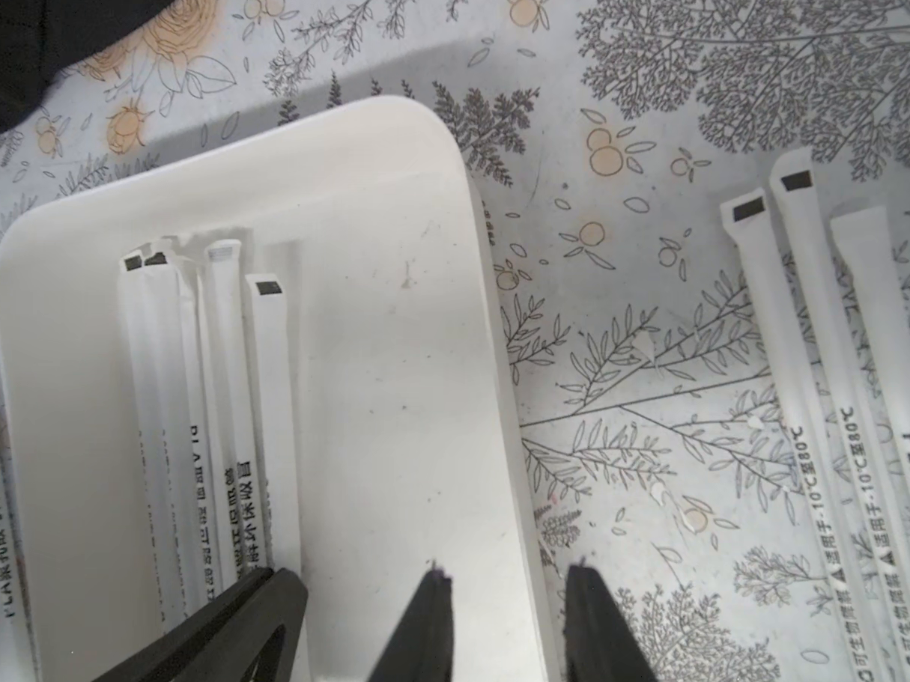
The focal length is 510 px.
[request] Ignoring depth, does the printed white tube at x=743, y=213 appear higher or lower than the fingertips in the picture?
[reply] Higher
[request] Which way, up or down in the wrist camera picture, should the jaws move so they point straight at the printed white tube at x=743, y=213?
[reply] Up
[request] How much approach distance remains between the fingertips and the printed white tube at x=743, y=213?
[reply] 9.7 cm
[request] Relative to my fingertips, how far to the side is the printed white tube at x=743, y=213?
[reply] 7.5 cm to the right
